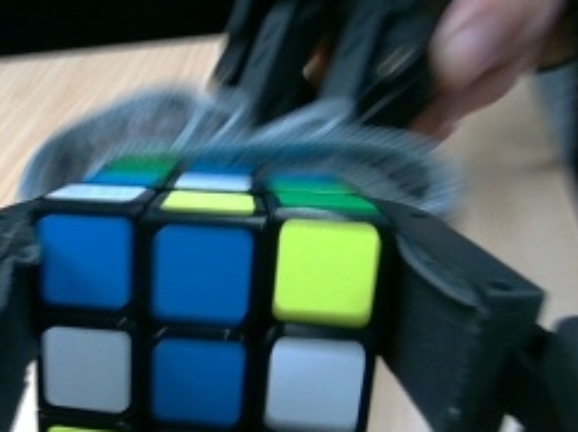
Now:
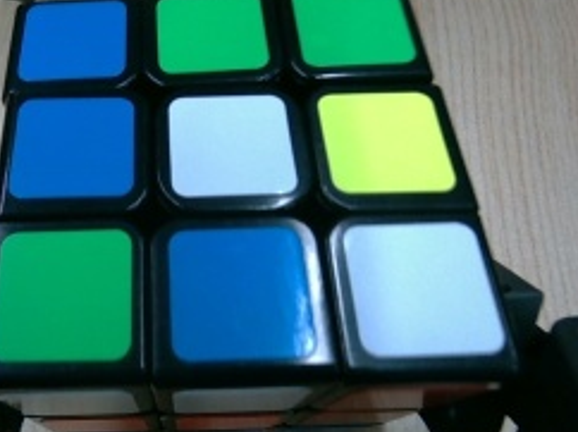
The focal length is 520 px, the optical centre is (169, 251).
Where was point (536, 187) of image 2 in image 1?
out of view
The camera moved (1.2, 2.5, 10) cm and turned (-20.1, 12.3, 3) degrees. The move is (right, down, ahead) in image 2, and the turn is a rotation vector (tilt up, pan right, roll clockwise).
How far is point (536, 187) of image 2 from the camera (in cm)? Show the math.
In image 1: out of view, so can't triangulate
Estimated depth ~ 12.0 cm
